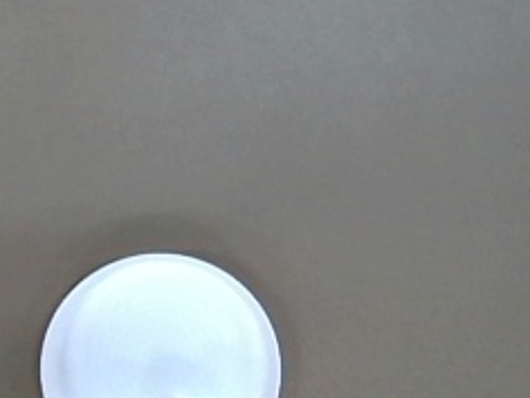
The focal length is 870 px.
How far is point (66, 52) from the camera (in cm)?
66.1
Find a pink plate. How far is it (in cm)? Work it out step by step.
Location: (153, 313)
Edges: (39, 371), (281, 371)
Size in the image = 281 - 39 = 242 px
Actual size ≈ 18.7 cm
Depth = focal length · actual size / size in the image = 870 · 18.7 / 242 = 67.2 cm
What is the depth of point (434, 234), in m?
0.669
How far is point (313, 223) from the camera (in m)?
0.670
